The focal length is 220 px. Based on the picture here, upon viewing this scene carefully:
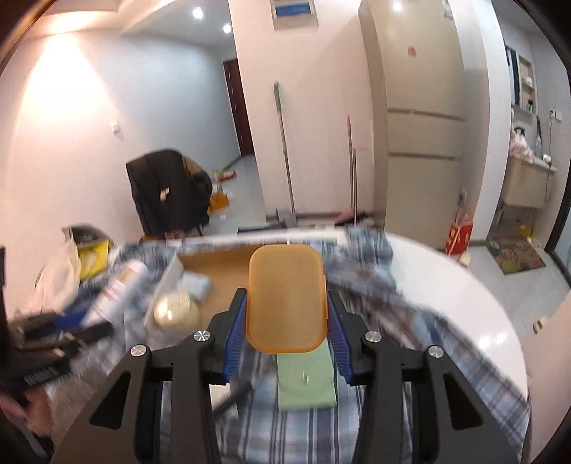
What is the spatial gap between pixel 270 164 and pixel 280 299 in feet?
5.61

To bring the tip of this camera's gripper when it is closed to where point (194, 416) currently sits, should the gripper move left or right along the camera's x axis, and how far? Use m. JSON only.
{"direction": "left", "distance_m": 0.025}

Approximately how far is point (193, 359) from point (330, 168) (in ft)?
5.60

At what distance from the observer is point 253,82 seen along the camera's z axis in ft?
4.36

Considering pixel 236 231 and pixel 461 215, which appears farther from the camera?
pixel 236 231

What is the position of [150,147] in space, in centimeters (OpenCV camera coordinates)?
(-147.5, -100.0, 194.4)

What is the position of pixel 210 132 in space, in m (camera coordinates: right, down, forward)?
(-1.222, -1.732, 3.158)

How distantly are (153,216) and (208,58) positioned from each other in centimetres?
331.9

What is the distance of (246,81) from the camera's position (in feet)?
4.36

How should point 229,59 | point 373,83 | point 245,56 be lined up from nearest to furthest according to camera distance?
point 373,83 < point 245,56 < point 229,59

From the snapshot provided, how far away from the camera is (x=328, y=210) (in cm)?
183.2

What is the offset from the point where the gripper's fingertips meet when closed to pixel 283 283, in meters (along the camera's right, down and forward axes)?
(-0.002, -0.013, -0.017)

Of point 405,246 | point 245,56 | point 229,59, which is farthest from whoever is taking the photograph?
point 229,59

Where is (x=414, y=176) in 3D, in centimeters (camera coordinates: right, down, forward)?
(75.5, -35.7, 107.4)

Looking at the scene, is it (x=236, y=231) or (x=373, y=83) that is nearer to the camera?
(x=373, y=83)

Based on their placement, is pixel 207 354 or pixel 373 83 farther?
pixel 373 83

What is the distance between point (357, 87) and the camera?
1.22 metres

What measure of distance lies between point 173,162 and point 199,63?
266.0 cm

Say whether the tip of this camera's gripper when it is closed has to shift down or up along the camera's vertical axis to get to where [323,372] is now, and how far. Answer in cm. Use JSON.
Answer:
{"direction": "down", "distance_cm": 12.9}

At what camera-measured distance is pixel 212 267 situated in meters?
0.43

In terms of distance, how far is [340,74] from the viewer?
1186 mm

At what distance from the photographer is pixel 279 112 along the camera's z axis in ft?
4.67

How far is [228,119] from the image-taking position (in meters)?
3.74

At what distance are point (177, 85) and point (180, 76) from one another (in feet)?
0.58

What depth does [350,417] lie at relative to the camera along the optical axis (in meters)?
0.18

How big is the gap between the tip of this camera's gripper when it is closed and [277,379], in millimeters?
180

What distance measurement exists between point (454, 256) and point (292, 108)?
1.62 metres
